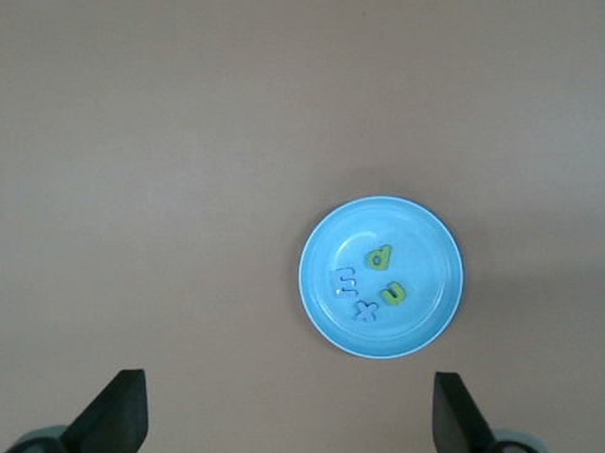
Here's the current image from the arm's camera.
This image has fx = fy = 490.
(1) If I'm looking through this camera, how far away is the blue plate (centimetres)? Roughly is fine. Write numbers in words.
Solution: sixty-one centimetres
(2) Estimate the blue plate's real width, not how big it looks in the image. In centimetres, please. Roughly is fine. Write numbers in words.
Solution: twenty centimetres
